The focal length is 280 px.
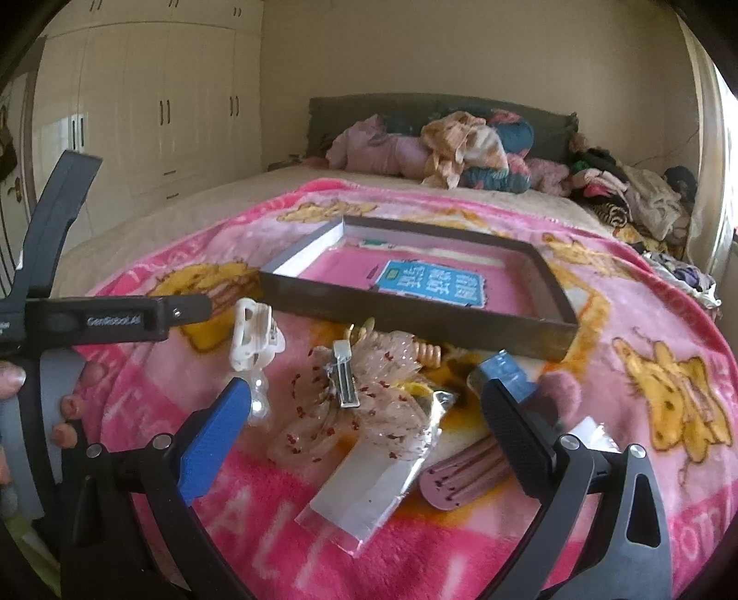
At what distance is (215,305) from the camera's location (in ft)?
0.895

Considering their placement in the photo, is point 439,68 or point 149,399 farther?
point 439,68

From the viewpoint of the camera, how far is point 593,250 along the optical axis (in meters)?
0.475

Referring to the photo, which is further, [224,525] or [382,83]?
[382,83]

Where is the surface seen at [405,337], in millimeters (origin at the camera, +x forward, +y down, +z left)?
(177, 22, -24)

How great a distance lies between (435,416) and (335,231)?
12.91 inches

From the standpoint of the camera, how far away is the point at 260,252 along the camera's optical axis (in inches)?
16.02

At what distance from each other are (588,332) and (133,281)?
60.2 centimetres

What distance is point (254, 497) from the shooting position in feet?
0.413

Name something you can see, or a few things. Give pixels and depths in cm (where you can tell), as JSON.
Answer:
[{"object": "metal barrette", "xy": [346, 374], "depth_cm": 15.7}, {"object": "blue block", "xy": [505, 374]}, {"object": "pink pom-pom", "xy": [561, 388], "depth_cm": 15.0}, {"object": "ribbed mauve hair clip", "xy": [461, 480], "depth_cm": 13.1}, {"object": "shallow dark tray", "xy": [415, 314], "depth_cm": 22.7}, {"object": "clear plastic packet", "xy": [374, 485]}]

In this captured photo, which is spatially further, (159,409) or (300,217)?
(300,217)

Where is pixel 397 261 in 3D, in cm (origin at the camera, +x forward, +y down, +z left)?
(37.0, -5.3, -4.0)

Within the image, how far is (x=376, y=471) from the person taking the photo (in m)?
0.132

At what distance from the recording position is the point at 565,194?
1308 mm

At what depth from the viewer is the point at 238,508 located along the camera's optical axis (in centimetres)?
11.8

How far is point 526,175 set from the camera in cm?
103.5

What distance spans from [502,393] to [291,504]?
0.126 metres

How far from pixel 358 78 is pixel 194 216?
2.117m
